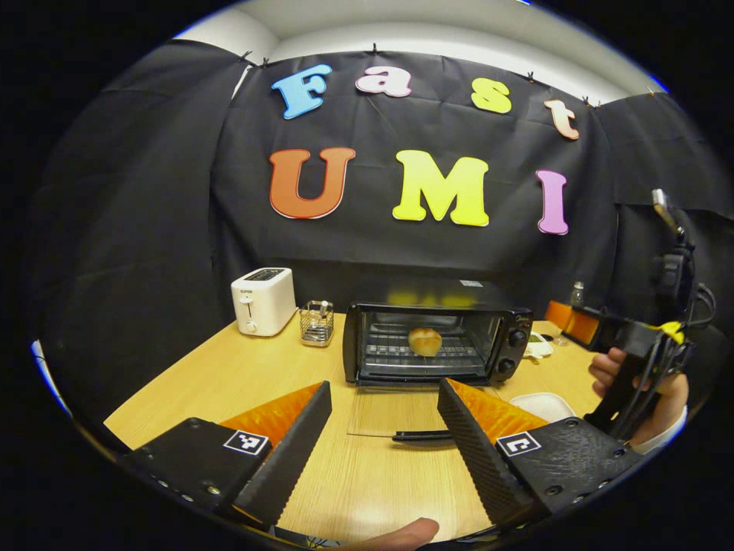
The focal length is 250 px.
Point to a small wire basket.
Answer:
(316,322)

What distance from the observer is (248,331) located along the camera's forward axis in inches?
22.68

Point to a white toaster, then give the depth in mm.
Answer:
[262, 299], 561 mm

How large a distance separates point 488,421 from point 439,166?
2.617 feet

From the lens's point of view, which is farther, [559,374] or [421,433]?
[559,374]

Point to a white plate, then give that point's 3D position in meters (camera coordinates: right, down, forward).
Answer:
(539, 405), at (0.308, 0.271, 0.302)

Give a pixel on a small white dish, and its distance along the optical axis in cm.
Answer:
[537, 350], 47.5 cm

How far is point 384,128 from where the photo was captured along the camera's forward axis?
2.214ft

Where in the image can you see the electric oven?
[436,344]

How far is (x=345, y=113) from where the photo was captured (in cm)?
66.9

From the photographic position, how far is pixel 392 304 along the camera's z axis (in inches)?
14.95

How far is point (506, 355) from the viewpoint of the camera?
365mm

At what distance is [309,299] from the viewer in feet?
2.674

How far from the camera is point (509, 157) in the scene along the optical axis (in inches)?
26.09

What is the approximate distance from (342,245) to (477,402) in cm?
70.6

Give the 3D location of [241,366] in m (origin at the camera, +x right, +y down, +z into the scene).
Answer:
(-0.282, 0.222, 0.454)

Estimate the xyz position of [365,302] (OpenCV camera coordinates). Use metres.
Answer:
(-0.003, 0.049, 0.386)

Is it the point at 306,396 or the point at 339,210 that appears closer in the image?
the point at 306,396

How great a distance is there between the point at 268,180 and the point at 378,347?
69.8cm

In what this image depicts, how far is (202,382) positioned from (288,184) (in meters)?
0.697

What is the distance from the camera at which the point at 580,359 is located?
414 millimetres

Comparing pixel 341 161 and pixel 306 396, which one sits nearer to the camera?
pixel 306 396
